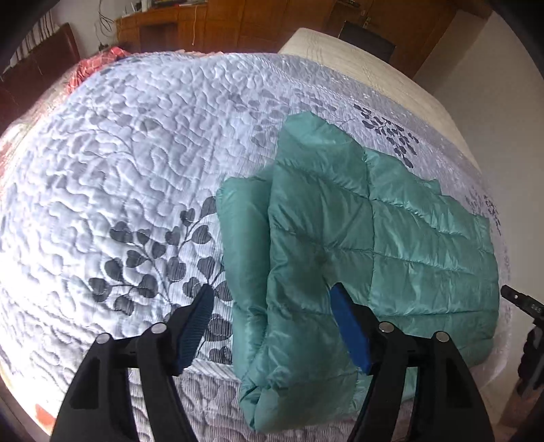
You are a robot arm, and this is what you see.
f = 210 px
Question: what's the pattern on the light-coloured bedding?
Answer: dark grey leafy sprigs

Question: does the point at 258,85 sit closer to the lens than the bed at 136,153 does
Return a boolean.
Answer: False

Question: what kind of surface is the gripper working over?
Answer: It's over a bed with a quilted, light-coloured cover.

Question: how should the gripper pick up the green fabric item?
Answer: Pinch a fold or edge of the soft fabric and lift slowly so it doesn't slip or snag the bedding.

